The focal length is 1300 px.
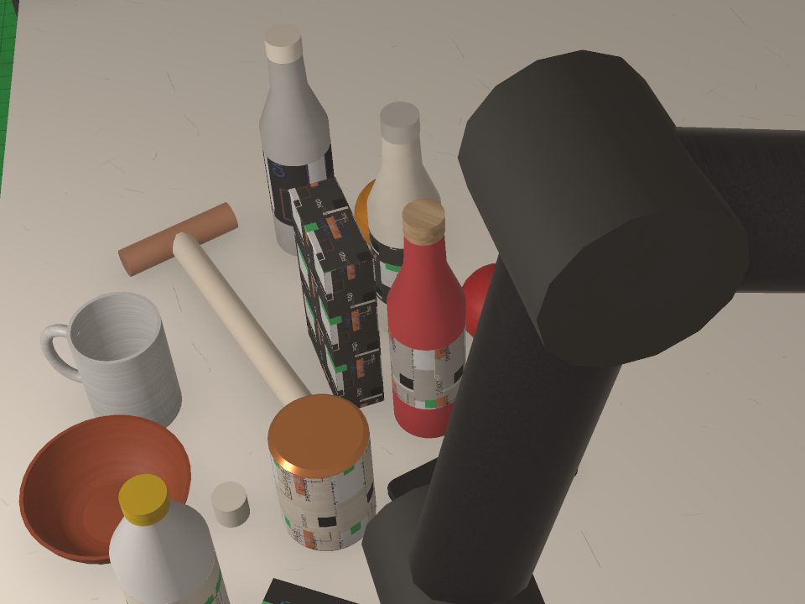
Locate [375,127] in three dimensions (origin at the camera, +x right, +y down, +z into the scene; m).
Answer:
(-0.028, -0.178, 1.316)

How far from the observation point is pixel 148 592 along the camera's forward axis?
830mm

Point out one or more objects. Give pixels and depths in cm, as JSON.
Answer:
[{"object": "bottle", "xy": [425, 325], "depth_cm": 95.7}, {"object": "bowl", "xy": [93, 480], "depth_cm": 103.9}]

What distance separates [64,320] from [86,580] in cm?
26.8

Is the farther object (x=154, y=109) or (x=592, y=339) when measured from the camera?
(x=154, y=109)

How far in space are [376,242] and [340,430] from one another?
0.614ft

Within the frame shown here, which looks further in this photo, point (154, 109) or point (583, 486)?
point (154, 109)

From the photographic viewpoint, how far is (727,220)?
0.54 meters

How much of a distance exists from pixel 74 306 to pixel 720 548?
598mm

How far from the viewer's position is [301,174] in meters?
1.12

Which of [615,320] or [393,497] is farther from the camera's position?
[393,497]

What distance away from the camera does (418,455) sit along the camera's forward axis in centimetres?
105.2

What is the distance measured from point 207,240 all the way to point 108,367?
0.24 m

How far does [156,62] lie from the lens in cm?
139.7

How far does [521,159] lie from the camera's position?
1.848ft

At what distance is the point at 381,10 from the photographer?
144.4 centimetres

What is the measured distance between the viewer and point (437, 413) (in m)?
1.04

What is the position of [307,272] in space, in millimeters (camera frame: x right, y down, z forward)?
(-76, -24, 1034)
